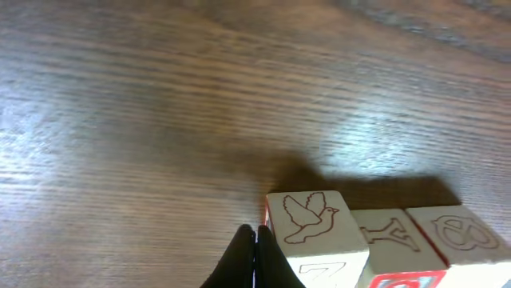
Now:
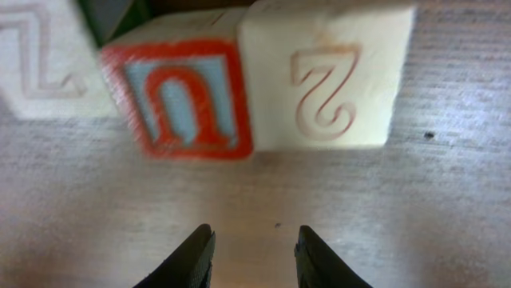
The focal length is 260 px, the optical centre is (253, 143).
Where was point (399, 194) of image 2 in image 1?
out of view
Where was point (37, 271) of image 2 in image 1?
out of view
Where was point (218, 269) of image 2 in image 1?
out of view
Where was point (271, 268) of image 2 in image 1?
out of view
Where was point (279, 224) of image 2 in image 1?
out of view
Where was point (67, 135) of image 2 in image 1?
hidden
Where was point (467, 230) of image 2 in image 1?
out of view
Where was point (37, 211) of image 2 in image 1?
out of view
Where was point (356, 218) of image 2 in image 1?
out of view
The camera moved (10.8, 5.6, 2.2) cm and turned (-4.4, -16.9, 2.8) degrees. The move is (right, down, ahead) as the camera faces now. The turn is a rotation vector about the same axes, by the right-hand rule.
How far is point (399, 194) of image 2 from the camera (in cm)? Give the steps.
Same point in image 1: out of view, so can't triangulate
Estimated depth ≈ 10.8 cm
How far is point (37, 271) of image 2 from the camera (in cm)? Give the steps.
Same point in image 1: out of view, so can't triangulate
Estimated depth ≈ 20.1 cm
